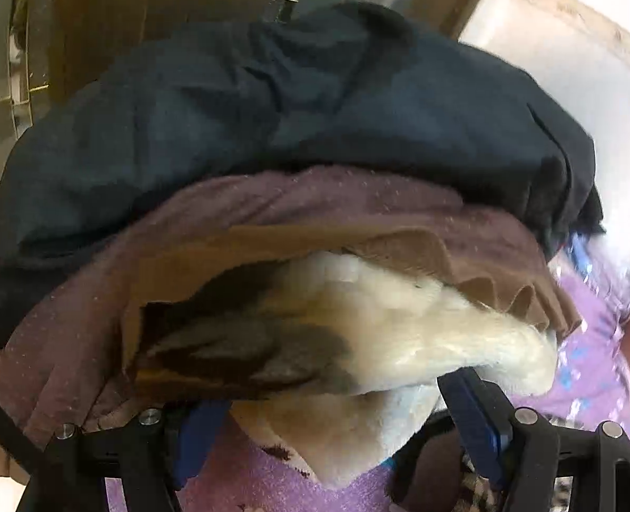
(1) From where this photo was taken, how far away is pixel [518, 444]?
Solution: approx. 5.7 cm
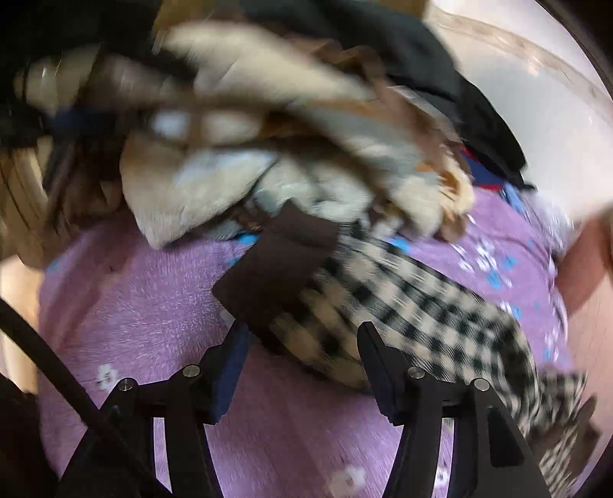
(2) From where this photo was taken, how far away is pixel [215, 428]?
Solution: approx. 9.6 cm
